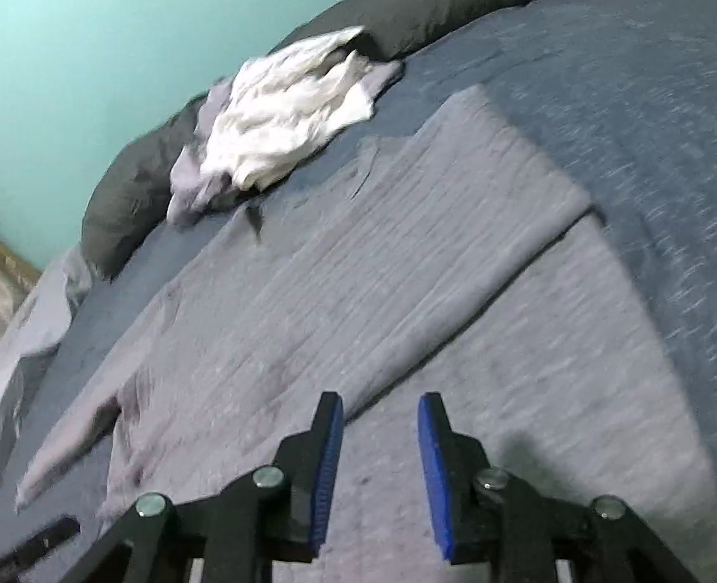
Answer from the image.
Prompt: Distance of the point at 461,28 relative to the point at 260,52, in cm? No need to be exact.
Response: Approximately 62 centimetres.

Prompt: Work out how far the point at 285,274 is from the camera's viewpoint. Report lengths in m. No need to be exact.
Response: I'd estimate 0.34 metres.

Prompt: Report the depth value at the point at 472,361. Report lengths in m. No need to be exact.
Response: It's 0.18 metres away.

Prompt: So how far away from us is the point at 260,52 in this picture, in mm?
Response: 955 millimetres, roughly.

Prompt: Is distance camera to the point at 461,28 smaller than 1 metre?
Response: yes

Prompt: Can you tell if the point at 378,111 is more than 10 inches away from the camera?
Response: yes

